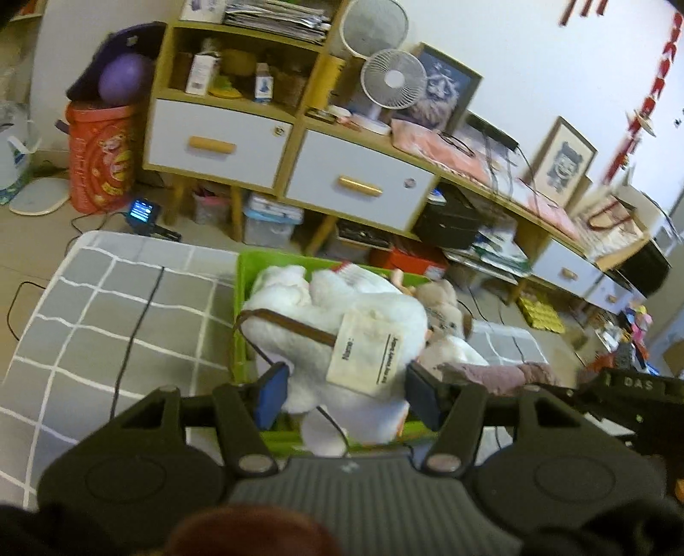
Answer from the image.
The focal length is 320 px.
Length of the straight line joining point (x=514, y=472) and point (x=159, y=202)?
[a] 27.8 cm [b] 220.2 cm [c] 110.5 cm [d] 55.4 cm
[c]
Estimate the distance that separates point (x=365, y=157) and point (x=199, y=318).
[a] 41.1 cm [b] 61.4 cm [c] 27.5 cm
[b]
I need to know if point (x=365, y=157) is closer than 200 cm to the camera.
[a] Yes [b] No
[a]
